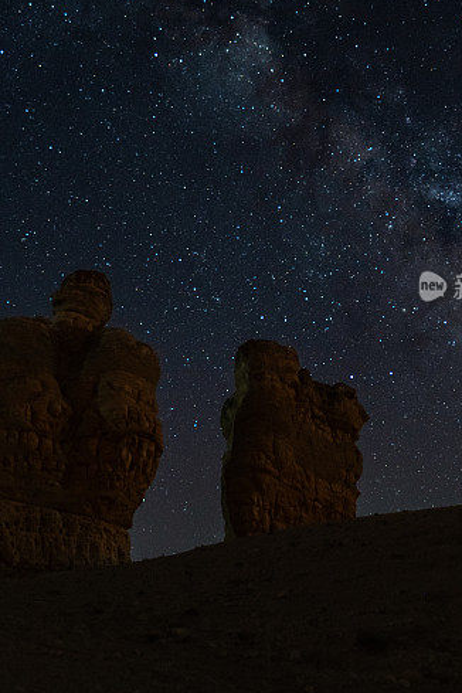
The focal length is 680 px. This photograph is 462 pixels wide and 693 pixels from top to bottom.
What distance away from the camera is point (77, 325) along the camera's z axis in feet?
94.3

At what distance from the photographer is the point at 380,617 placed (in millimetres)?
9154

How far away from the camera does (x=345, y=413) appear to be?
31.3 metres

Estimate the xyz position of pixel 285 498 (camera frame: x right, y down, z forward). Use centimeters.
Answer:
(222, 608, 2806)

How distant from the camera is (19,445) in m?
24.1

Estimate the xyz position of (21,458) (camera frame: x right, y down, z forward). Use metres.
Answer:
(-7.07, 3.78, 24.04)

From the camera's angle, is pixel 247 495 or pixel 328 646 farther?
pixel 247 495

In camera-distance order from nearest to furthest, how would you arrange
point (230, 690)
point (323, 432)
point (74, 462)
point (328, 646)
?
point (230, 690), point (328, 646), point (74, 462), point (323, 432)

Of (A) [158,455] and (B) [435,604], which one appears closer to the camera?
(B) [435,604]

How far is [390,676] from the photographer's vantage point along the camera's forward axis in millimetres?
7035

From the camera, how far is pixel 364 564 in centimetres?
1229

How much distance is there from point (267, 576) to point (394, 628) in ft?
13.5

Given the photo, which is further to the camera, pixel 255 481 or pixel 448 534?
pixel 255 481

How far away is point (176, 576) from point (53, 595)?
7.70 ft

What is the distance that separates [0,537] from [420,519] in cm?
1391

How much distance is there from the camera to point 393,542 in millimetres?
13818

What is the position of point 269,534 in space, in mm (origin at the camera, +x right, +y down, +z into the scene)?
(955, 4525, 16902)

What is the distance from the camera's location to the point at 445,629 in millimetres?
8389

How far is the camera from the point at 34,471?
24.2 meters

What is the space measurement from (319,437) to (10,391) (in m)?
13.0

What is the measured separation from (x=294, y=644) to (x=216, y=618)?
177 cm

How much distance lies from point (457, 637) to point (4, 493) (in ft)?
60.6

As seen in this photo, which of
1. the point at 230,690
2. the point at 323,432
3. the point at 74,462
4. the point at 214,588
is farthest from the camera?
the point at 323,432
